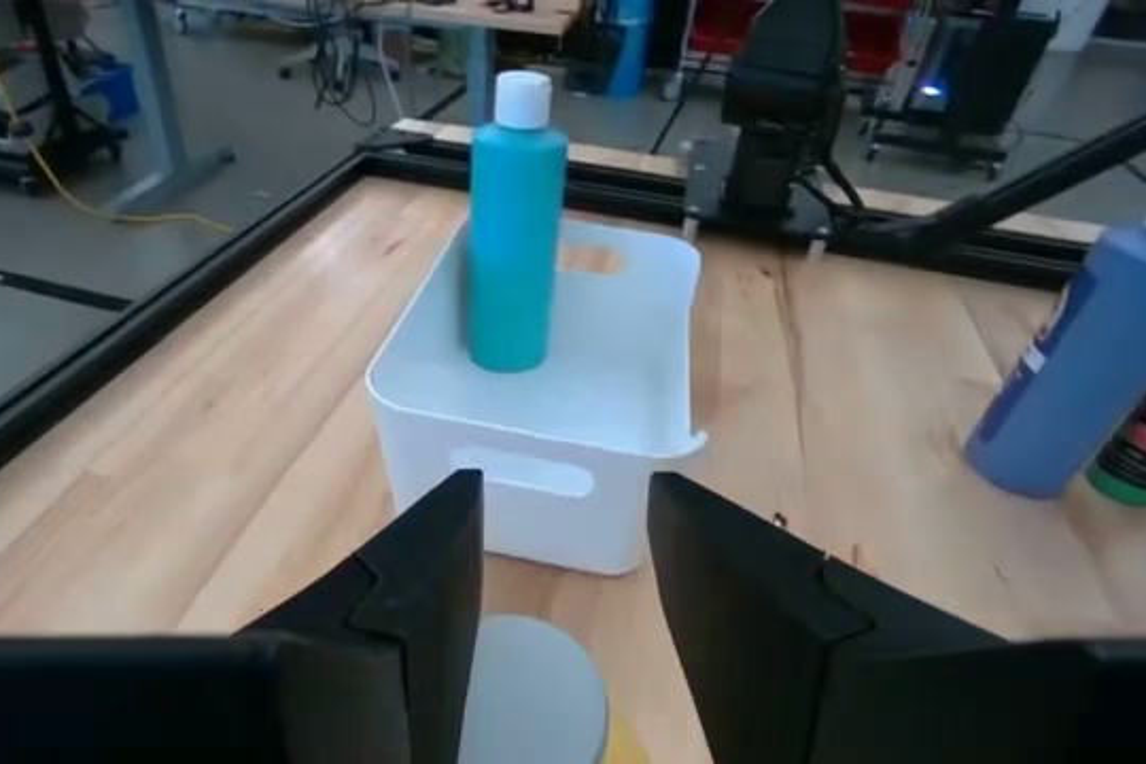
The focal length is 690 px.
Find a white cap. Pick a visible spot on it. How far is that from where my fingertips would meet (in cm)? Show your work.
Where the fingertips would meet: pixel (570, 508), depth ≈ 11.0 cm
White cap: pixel (523, 85), depth ≈ 33.2 cm
Ahead = object depth − fingertip depth = 33.2 − 11.0 = 22.2 cm
Right of the fingertips ≈ -0.2 cm
Down from the fingertips ≈ -16.5 cm
Distance = √(ahead² + right² + down²) = √(22.2² + (-0.2)² + (-16.5)²) = 27.7 cm
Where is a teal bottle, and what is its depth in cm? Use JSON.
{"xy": [516, 145], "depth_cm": 33.6}
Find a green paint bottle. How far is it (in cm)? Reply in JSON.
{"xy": [1134, 467], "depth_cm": 35.6}
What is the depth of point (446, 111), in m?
3.469
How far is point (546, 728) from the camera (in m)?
0.095
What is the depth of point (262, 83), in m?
3.774
